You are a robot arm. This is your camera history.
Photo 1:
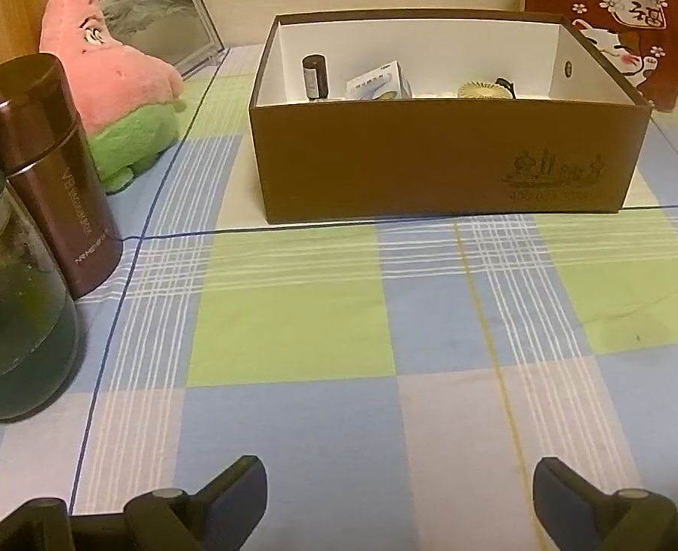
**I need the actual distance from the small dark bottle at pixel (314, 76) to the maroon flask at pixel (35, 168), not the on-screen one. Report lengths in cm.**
30.8cm

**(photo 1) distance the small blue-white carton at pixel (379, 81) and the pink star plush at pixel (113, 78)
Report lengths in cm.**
28.3cm

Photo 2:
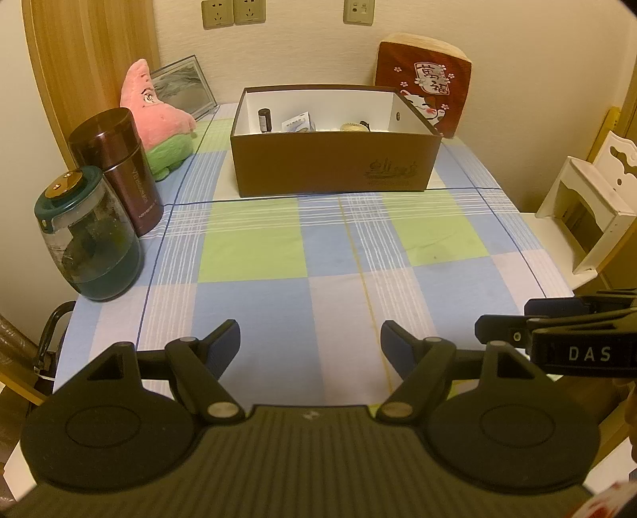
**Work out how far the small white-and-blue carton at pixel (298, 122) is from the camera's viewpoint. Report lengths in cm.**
58.3cm

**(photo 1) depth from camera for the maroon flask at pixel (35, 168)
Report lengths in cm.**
38.3cm

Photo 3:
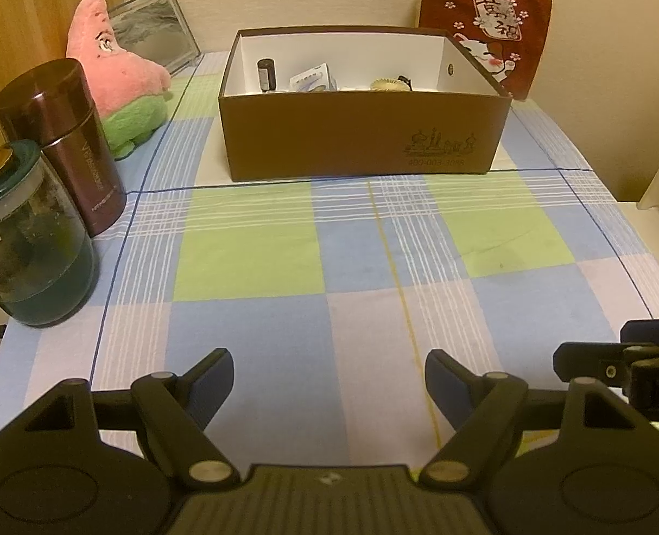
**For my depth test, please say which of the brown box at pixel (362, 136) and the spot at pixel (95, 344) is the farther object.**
The brown box at pixel (362, 136)

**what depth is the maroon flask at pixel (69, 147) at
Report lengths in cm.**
34.4cm

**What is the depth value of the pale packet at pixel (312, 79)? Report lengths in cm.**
56.2cm

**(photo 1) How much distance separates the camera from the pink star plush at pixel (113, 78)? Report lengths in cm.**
50.8cm

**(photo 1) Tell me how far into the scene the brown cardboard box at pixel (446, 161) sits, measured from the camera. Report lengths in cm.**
46.8cm

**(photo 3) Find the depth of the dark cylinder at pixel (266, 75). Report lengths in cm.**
53.3cm

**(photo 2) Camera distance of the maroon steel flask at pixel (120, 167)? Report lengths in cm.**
34.8cm

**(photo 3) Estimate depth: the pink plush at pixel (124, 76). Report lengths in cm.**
44.9cm

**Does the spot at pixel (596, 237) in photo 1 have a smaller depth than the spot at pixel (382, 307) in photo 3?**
No

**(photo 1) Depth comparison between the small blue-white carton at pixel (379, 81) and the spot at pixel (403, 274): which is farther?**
The small blue-white carton at pixel (379, 81)

